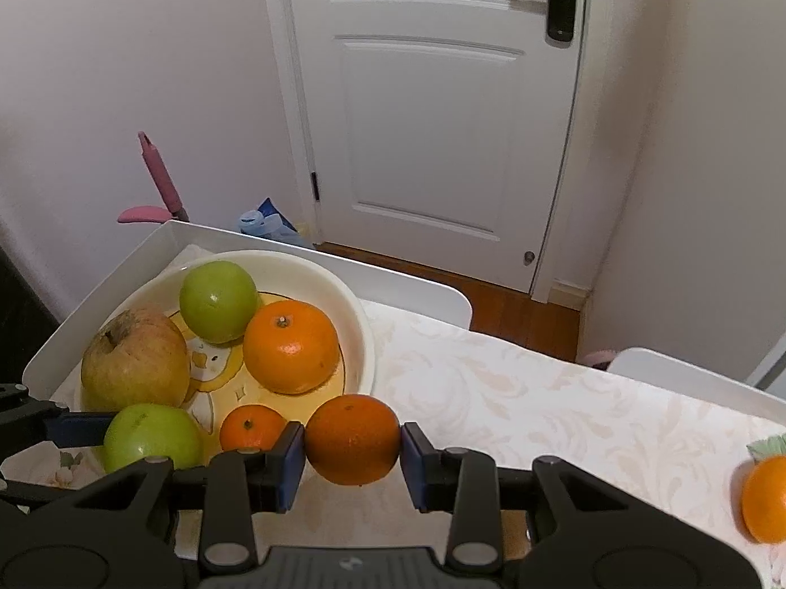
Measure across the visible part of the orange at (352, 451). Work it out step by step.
Physical size ≈ 3.1 cm
Endpoints: (352, 394), (352, 485)
Size in the image = 485 - 394 = 91 px
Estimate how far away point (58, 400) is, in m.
0.260
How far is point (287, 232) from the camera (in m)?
0.958
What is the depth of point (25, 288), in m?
0.436
